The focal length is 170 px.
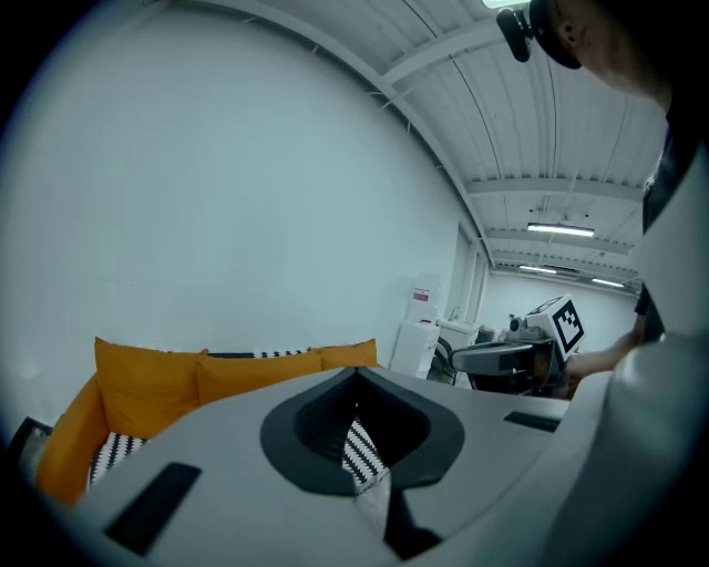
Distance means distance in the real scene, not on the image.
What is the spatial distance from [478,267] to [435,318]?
3.68 metres

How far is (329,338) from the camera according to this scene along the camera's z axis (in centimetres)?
106.0

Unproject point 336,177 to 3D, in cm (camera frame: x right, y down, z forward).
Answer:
(-9.1, -66.0, 93.4)

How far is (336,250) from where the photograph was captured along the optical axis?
1006mm

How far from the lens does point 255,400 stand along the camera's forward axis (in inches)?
2.42

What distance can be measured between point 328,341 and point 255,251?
696mm

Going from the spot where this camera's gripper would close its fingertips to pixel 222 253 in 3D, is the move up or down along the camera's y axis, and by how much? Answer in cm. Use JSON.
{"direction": "up", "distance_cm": 19.2}

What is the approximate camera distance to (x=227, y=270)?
0.66 metres

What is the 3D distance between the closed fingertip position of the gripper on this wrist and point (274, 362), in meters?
0.67

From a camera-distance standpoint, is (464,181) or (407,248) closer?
(407,248)

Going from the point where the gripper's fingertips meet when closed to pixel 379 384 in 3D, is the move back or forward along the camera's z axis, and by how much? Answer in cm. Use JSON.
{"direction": "back", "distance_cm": 2.4}

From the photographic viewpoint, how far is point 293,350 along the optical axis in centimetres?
90.3

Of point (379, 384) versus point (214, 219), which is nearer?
point (379, 384)

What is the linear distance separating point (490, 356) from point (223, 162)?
107.1cm

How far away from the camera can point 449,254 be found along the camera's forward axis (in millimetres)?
2132

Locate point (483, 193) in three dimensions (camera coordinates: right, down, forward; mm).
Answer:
(1866, -1282, 1826)

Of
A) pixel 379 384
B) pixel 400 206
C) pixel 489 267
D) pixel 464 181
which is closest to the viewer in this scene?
pixel 379 384

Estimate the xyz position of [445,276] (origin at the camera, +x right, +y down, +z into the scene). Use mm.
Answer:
(1314, -108, 2138)

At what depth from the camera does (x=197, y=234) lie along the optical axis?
556mm

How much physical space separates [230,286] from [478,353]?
0.88 meters

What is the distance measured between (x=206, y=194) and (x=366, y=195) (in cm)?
94.7

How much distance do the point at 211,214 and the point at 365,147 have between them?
1.10 metres

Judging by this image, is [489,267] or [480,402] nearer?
[480,402]

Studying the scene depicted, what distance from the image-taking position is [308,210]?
0.86 m

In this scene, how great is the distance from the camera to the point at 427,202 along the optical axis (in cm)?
161.6

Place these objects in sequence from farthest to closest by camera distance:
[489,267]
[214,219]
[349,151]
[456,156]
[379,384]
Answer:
[489,267] > [456,156] > [349,151] > [214,219] > [379,384]

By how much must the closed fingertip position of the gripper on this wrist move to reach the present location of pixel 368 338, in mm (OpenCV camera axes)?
(130, 380, 1183)
